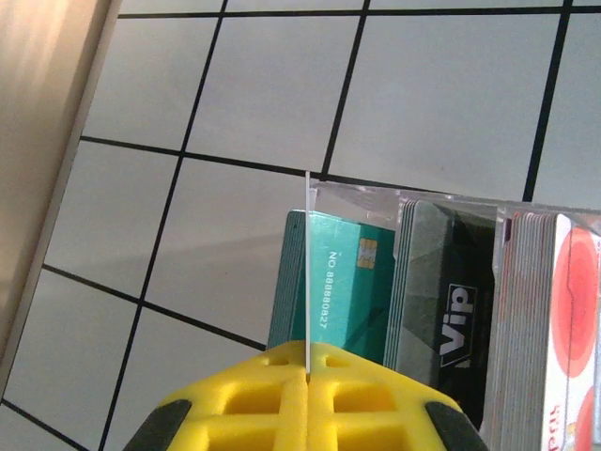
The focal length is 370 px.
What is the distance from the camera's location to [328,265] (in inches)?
5.09

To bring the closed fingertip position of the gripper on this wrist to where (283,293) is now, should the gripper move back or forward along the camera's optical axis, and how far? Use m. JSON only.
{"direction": "forward", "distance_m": 0.029}

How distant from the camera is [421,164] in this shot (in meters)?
0.190

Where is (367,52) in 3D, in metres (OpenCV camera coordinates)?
(0.039, -0.100, 0.210)

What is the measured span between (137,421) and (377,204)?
0.633ft

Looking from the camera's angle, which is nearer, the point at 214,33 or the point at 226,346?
the point at 226,346

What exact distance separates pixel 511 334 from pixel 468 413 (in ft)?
0.109

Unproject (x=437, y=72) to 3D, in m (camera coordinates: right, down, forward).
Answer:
(0.073, -0.082, 0.194)

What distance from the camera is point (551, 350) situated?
0.114m

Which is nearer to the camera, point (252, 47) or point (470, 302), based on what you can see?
point (470, 302)

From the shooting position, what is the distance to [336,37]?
0.218m

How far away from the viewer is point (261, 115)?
0.747 feet

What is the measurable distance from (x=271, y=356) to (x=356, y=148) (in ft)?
0.476

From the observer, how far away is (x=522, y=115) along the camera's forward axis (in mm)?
177

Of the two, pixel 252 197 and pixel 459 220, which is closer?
pixel 459 220

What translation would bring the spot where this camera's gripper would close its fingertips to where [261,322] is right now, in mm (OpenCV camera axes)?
(-22, 19, 113)

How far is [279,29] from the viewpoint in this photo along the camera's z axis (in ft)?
0.764

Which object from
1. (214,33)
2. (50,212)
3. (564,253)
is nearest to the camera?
(564,253)

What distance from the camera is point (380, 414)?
0.198ft

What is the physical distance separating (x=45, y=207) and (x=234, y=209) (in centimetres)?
16.9

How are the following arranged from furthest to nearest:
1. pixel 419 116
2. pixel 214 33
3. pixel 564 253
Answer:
1. pixel 214 33
2. pixel 419 116
3. pixel 564 253

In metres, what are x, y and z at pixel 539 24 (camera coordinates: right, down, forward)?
(0.118, -0.099, 0.180)

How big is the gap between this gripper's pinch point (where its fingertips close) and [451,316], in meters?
0.063

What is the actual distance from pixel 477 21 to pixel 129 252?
247 millimetres

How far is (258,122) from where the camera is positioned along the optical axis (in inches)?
8.95

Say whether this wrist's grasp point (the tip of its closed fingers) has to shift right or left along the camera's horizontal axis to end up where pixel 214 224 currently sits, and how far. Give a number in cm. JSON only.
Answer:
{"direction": "left", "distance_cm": 5.3}

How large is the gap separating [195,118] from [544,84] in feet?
0.649
